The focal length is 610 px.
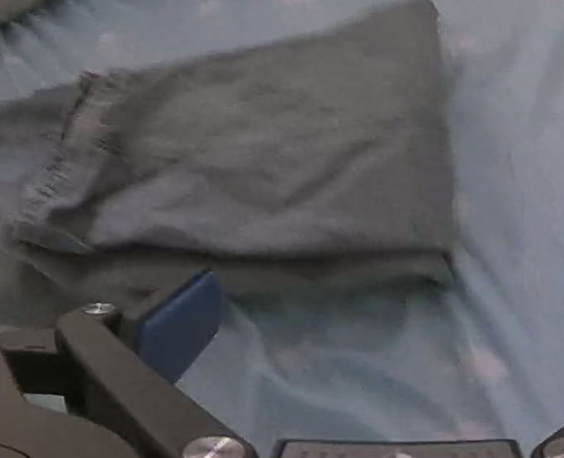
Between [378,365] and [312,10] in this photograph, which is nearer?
[378,365]

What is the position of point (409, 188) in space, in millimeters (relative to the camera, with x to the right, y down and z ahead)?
(78, -25, 374)

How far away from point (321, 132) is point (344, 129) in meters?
0.02

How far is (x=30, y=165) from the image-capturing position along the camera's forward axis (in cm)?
49.6

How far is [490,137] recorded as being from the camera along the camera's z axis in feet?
1.35

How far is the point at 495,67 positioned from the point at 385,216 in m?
0.17

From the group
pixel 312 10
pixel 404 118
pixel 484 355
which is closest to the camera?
pixel 484 355

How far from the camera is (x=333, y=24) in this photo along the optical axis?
516 millimetres

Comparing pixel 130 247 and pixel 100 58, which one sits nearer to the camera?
pixel 130 247

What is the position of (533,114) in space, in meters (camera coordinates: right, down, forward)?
(0.178, -0.079, 0.408)

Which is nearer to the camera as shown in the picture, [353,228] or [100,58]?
[353,228]

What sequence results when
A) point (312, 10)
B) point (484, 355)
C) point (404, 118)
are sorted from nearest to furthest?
point (484, 355) < point (404, 118) < point (312, 10)

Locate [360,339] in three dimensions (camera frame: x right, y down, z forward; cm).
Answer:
(4.5, 6.6, 36.0)

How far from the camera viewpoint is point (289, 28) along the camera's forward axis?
20.97 inches

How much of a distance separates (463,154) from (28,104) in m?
0.40

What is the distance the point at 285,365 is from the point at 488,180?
0.18 meters

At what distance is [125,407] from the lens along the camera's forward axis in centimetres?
7.3

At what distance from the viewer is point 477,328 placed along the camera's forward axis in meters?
0.34

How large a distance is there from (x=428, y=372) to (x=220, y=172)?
0.20 metres

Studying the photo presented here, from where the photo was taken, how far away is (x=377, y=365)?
348 mm

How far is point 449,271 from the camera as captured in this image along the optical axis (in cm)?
35.9

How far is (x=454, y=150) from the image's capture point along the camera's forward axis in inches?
16.37

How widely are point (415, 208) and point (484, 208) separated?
2.15 inches
